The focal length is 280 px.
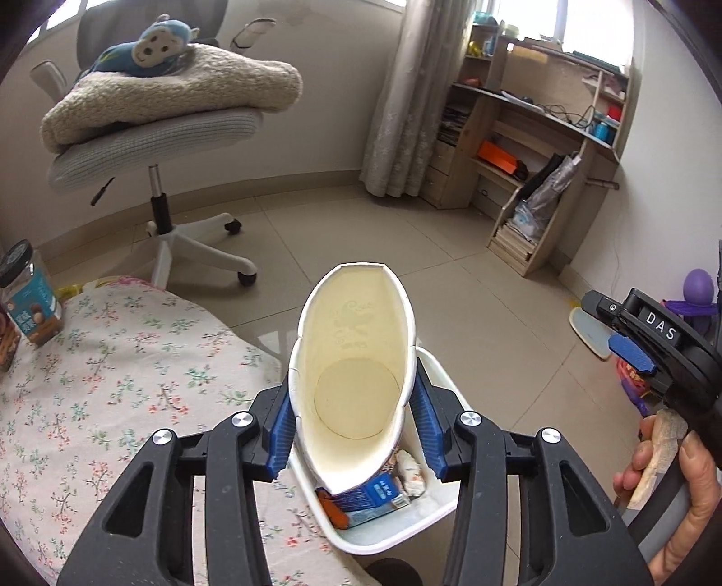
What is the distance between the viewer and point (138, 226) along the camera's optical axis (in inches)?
36.33

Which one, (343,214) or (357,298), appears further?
(343,214)

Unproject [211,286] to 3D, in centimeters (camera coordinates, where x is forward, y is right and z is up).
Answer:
(75.3, -43.0, 3.5)

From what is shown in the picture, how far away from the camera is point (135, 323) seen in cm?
32.9

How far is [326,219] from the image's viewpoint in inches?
44.72

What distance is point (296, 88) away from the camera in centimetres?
45.1

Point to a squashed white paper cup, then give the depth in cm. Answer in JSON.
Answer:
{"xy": [357, 343], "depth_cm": 12.7}

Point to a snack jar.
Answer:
(27,298)

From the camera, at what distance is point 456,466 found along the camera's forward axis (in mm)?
62

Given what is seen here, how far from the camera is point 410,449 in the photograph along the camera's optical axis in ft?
1.432

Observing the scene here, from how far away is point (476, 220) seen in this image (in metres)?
1.424

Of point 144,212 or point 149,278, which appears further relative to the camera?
point 144,212

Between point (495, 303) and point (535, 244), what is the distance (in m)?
0.379

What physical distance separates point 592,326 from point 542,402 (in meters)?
0.618

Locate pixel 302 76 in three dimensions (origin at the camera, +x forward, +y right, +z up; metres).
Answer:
(0.920, -0.233, 0.977)

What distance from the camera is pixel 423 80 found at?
90.4 centimetres

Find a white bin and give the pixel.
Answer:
[388, 541]

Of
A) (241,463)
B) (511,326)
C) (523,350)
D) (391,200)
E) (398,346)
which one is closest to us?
(241,463)

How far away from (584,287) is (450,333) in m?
0.885

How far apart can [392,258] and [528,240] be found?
2.063ft
